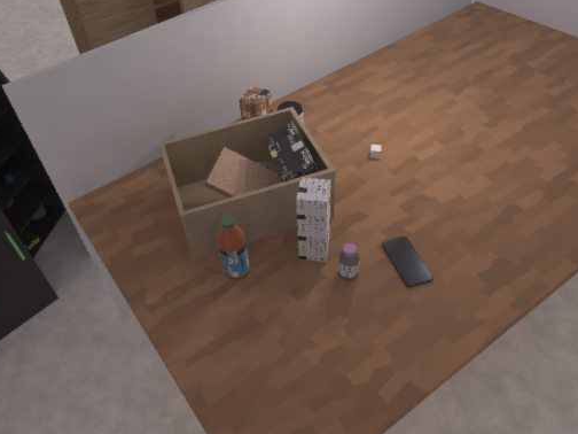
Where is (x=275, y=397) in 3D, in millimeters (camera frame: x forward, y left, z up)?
(1061, 29, -374)

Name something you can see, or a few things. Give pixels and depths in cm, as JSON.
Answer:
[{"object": "phone", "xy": [407, 262], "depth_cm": 127.3}, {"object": "box", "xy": [289, 153], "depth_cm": 131.2}, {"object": "bottle", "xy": [349, 263], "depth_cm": 120.1}]

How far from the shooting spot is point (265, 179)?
139.0 cm

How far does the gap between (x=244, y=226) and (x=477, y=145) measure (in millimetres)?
767

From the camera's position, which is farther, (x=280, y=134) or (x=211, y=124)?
(x=211, y=124)

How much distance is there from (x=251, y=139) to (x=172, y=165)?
245mm

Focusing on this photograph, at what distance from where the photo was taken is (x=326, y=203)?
113.6cm

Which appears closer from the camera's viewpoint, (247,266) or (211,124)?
(247,266)

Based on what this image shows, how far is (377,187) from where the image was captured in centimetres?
146.4

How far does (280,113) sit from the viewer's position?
1448 mm

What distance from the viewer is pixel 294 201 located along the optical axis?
51.02 inches

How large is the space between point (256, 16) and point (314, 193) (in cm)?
72.6

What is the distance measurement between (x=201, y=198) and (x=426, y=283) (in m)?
0.657

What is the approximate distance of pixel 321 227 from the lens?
1.199 metres

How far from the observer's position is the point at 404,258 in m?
1.281

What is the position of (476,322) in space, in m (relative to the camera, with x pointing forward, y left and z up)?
(1.167, -0.411, -0.231)

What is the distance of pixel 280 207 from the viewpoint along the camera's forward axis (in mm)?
1293
